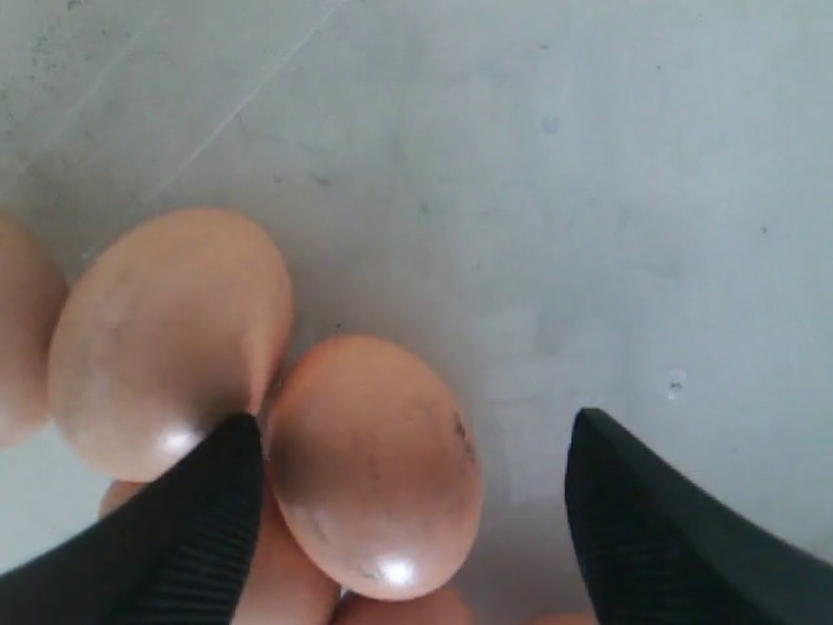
Tell me the sideways distance I'd have to cover to line up with the brown egg located at (378,482). In centimeters, please. Number only. Count right as positive.
=> -0.6
My hand camera: how far up or down to the brown egg located at (378,482) from my aim, in centimeters? Number only. Use signs: + is down.
=> 0.2
what is distance of the brown egg located at (378,482) to the camera
In centimeters, please. Number only.
=> 11.6
